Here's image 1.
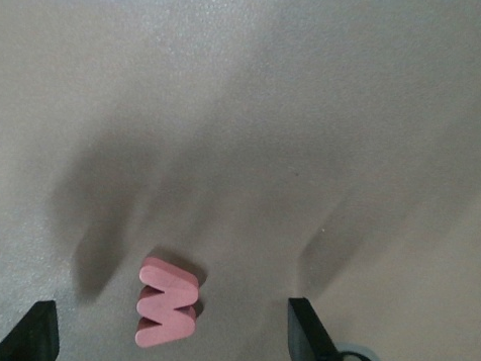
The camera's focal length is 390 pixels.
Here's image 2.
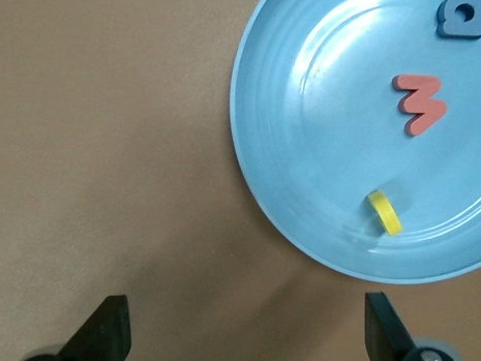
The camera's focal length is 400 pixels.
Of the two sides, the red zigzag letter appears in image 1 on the left.
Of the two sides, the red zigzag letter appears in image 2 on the right.
